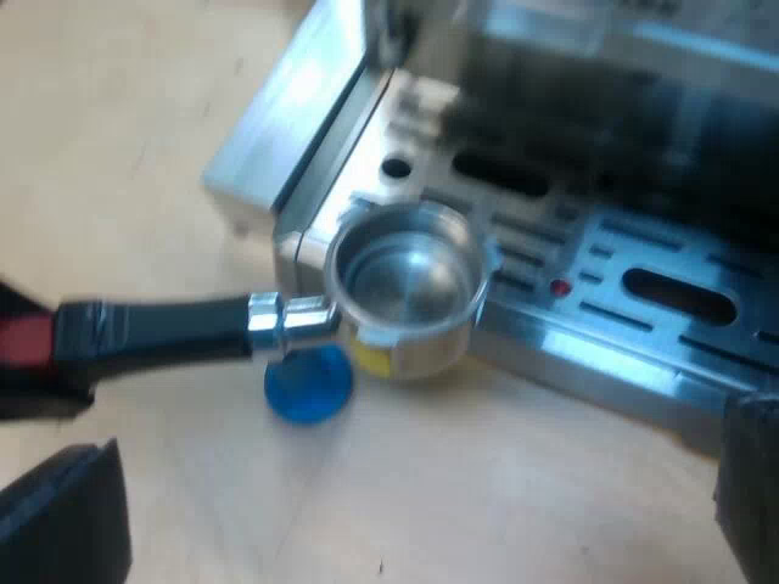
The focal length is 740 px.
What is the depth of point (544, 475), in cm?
39.6
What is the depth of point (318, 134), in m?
0.44
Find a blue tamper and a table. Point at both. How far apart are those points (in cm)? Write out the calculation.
Blue tamper: pixel (308, 383), depth: about 40.1 cm
Table: pixel (513, 486), depth: about 39.6 cm
Difference in the image plane: about 12.2 cm
Depth difference = 40.1 - 39.6 = 0.5 cm
Straight-line distance = sqrt(difference in the image plane^2 + depth difference^2) = sqrt(12.2^2 + 0.5^2) = 12.2 cm
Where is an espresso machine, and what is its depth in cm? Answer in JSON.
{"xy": [609, 146], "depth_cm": 41.0}
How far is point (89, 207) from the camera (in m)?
0.50
